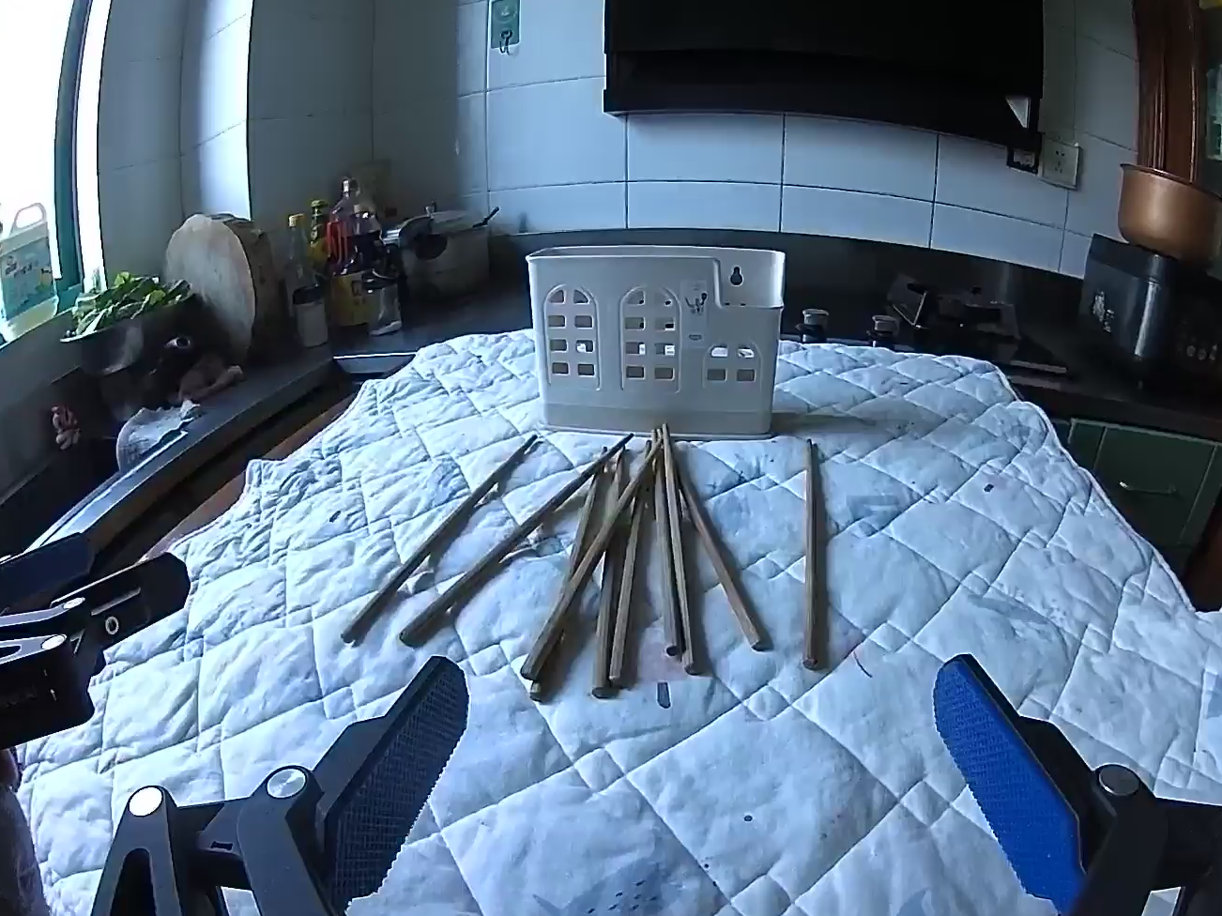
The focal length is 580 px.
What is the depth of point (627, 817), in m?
0.183
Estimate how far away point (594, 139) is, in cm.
104.1
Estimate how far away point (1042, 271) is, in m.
1.034
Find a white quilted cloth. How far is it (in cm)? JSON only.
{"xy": [768, 876], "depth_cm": 16.3}
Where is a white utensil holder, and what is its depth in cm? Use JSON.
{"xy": [648, 337], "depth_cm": 41.1}
